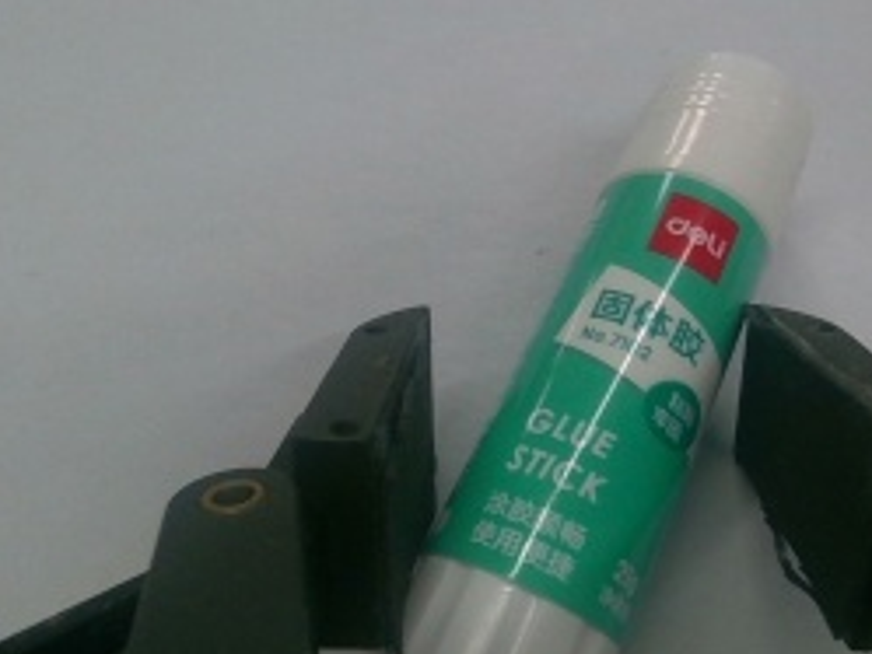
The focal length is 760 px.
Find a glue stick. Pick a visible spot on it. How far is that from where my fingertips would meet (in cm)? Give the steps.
Where the fingertips would meet: pixel (579, 370), depth: about 11.2 cm
Glue stick: pixel (607, 424), depth: about 7.7 cm
Forward = object depth - fingertip depth = 7.7 - 11.2 = -3.5 cm
Right of the fingertips: about 0.0 cm
Down from the fingertips: about 0.5 cm
Total distance = sqrt(forward^2 + right^2 + down^2) = sqrt((-3.5)^2 + 0.0^2 + 0.5^2) = 3.5 cm
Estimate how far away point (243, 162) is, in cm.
13.5
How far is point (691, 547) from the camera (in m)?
0.10
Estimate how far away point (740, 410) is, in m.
0.10
